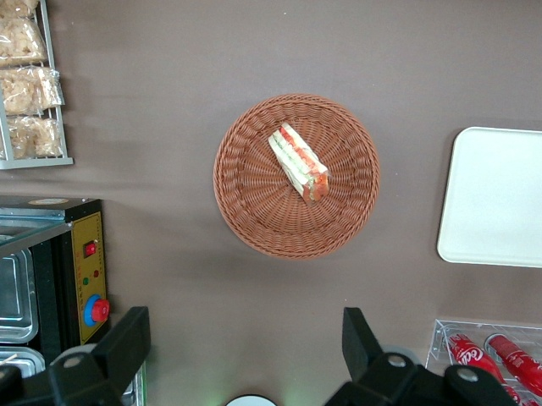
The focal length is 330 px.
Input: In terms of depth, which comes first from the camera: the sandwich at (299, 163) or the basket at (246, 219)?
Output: The sandwich.
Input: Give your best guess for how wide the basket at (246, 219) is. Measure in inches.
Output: 11.5 inches.
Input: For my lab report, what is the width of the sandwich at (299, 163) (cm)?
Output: 5.7 centimetres.
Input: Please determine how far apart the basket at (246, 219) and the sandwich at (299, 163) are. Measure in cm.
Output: 16.6 centimetres.
